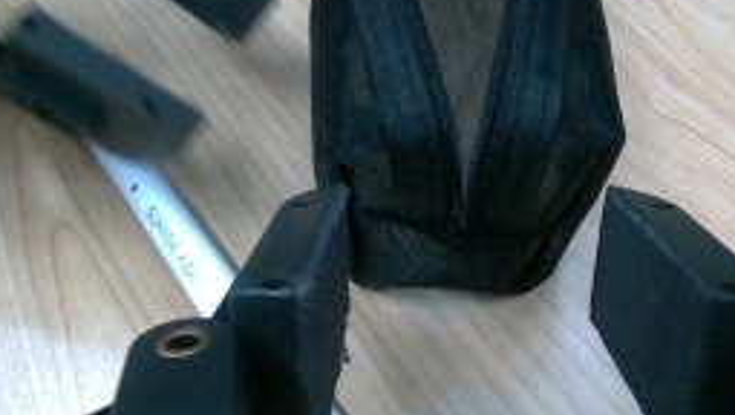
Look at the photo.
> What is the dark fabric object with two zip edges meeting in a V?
It is a black zippered pouch or case.
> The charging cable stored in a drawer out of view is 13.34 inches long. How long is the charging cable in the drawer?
13.34 inches
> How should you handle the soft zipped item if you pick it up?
Grip it gently by the sides, keeping it level
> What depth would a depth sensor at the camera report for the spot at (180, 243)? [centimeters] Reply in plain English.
Estimated at 18.0 centimeters.
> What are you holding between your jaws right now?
Nothing, the jaws are open
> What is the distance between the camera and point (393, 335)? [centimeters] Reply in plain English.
16.1 centimeters, roughly.
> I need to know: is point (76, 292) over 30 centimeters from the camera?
No
